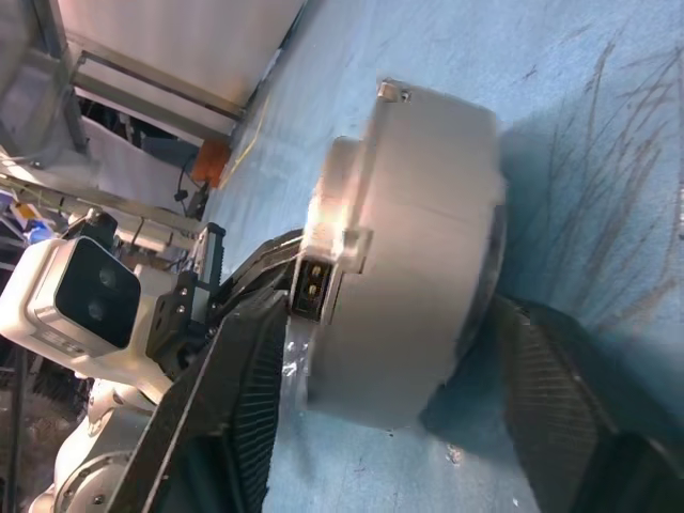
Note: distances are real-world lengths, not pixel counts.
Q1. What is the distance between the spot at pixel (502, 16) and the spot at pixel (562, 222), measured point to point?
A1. 10.4 cm

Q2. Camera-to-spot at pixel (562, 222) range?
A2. 10.7 cm

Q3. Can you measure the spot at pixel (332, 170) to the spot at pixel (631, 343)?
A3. 7.2 cm

